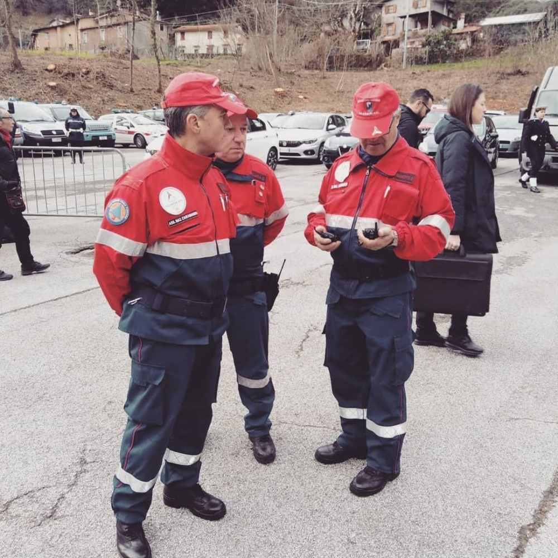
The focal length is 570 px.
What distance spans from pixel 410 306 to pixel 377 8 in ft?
234

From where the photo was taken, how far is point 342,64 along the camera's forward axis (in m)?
51.4

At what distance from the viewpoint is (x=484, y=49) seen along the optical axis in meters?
51.6

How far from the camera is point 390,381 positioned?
281cm

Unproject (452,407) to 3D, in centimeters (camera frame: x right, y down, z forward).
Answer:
(114, 84, 377)

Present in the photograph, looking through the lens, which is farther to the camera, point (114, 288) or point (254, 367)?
point (254, 367)

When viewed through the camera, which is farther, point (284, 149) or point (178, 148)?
point (284, 149)

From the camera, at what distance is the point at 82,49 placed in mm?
67938

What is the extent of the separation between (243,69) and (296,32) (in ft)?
26.8

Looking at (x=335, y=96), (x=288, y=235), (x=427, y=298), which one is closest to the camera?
(x=427, y=298)

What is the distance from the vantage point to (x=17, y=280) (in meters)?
6.36

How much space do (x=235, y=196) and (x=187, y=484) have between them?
144cm

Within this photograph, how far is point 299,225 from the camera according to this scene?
30.3 feet

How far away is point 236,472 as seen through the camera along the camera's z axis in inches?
121

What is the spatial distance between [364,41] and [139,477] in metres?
58.9

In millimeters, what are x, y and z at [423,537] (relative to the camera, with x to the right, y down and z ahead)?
(647, 1160, 2578)

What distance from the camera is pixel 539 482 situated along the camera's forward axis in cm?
298

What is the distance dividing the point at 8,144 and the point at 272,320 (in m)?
3.88

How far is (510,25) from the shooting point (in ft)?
186

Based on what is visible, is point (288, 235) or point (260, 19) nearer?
point (288, 235)

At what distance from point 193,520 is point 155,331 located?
1010mm

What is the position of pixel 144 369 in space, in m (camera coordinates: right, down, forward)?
(-0.54, 0.36, 2.30)

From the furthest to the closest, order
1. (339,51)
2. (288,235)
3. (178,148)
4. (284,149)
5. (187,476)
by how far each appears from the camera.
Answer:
(339,51)
(284,149)
(288,235)
(187,476)
(178,148)
